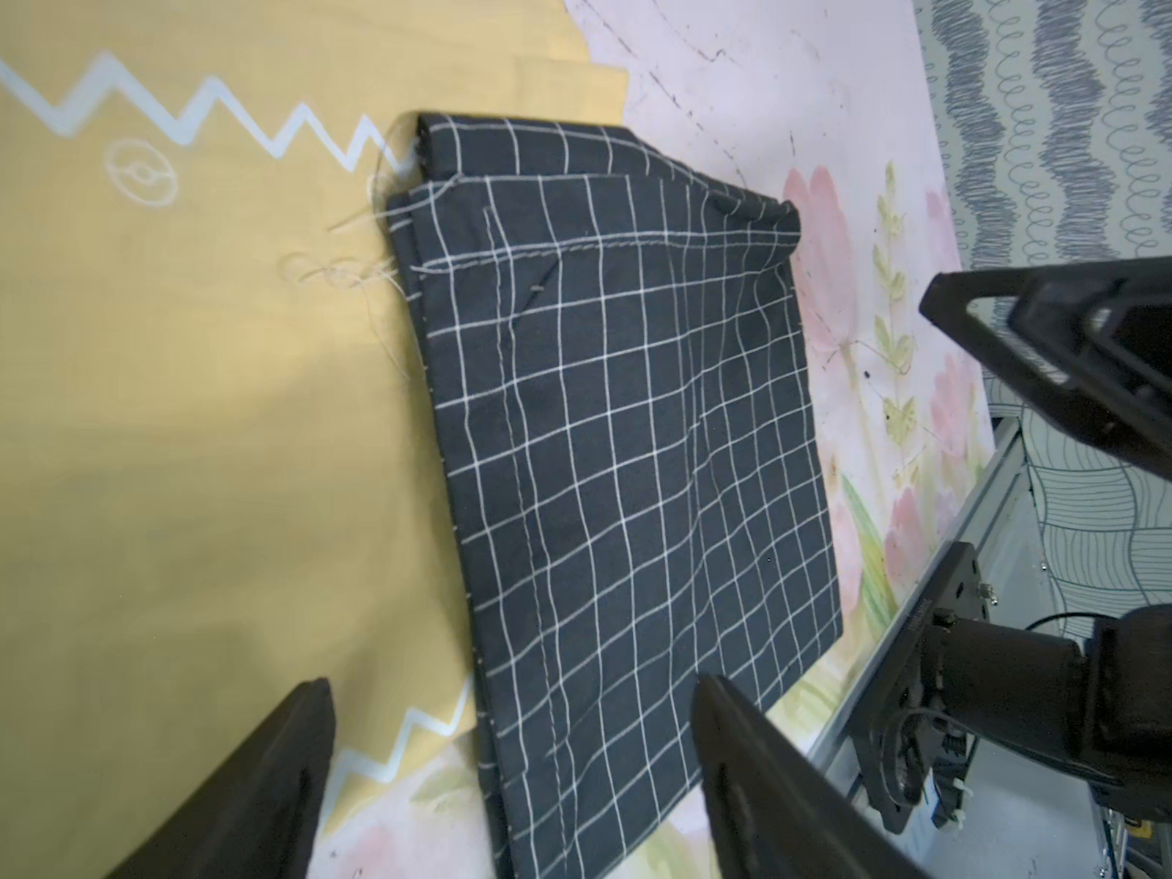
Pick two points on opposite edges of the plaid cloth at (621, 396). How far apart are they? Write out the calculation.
Physical size ≈ 21.8 cm
Edges: (577, 125), (687, 790)
Size in pixels = √((687 - 577)² + (790 - 125)²) = 674 px
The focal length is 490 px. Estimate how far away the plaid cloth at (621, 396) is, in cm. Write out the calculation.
Depth = focal length × physical size / size in pixels = 490 × 21.8 / 674 = 15.8 cm
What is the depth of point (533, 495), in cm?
14.7
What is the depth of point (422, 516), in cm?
13.9
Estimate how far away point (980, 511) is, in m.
0.386
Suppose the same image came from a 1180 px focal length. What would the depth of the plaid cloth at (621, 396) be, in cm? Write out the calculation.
Depth = focal length × physical size / size in pixels = 1180 × 21.8 / 674 = 38.2 cm
